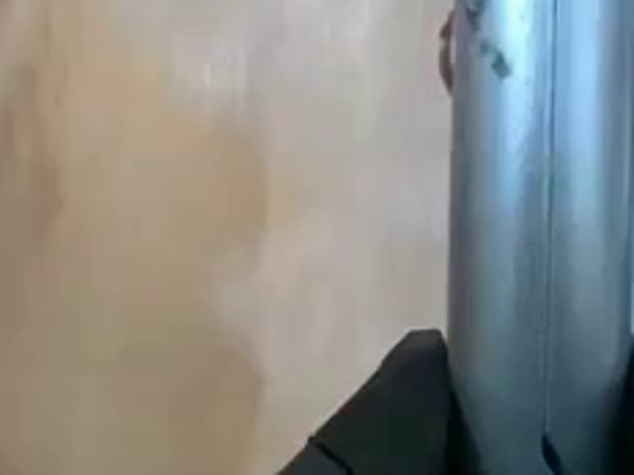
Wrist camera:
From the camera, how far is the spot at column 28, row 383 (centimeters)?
27.0
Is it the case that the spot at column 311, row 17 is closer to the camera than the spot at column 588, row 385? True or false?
false
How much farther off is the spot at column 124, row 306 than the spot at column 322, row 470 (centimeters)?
22.4
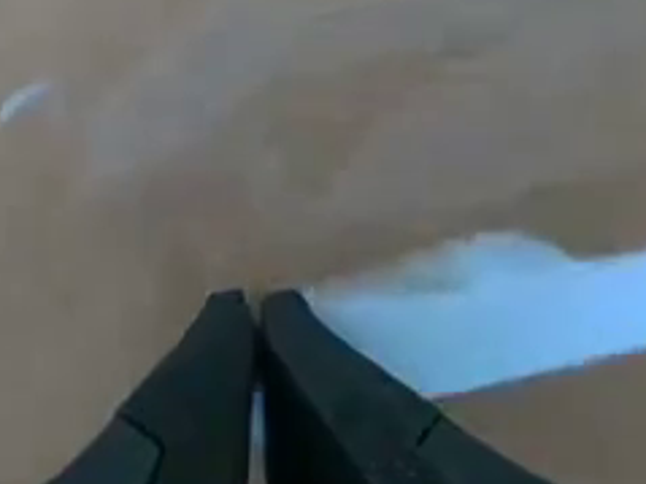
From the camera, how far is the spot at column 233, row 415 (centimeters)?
7.6
